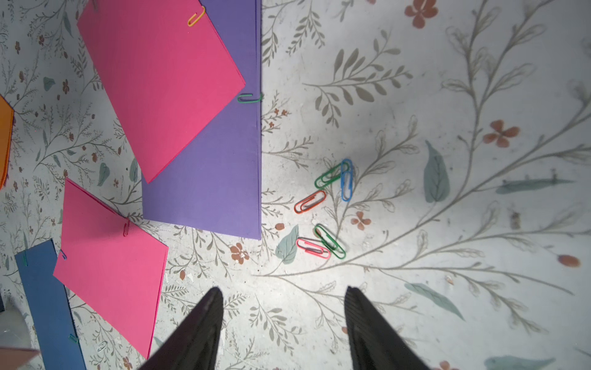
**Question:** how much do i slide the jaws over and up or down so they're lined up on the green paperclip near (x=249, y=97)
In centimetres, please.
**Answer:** left 3.1, up 7.0

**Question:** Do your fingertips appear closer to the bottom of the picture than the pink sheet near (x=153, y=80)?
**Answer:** yes

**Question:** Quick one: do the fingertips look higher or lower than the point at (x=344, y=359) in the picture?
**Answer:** higher

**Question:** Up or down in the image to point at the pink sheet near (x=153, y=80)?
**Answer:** up

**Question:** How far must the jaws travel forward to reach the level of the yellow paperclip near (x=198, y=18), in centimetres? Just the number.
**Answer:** 15.6

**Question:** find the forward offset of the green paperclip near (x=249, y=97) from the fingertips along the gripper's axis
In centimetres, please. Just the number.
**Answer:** 11.6

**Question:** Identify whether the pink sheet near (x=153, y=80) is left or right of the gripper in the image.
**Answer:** left

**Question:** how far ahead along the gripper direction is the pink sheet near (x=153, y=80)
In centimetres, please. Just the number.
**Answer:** 16.4

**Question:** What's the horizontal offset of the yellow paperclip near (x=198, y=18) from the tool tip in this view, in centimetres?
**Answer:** left 7.8

